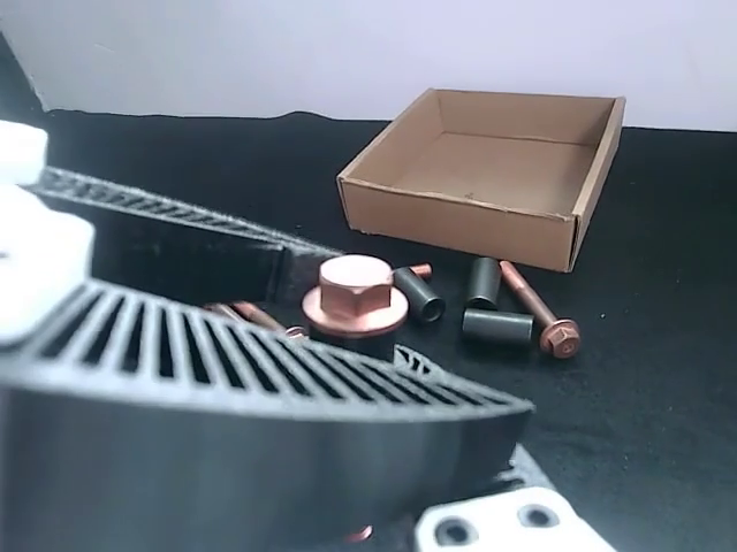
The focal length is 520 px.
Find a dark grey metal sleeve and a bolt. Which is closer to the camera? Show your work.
Dark grey metal sleeve: pixel (485, 281), depth ~ 30.1 cm
Bolt: pixel (559, 338), depth ~ 26.2 cm
Compare the depths: 26.2 < 30.1
Closer to the camera: bolt
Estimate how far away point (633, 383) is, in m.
0.251
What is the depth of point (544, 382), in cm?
26.1
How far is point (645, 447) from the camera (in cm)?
22.6
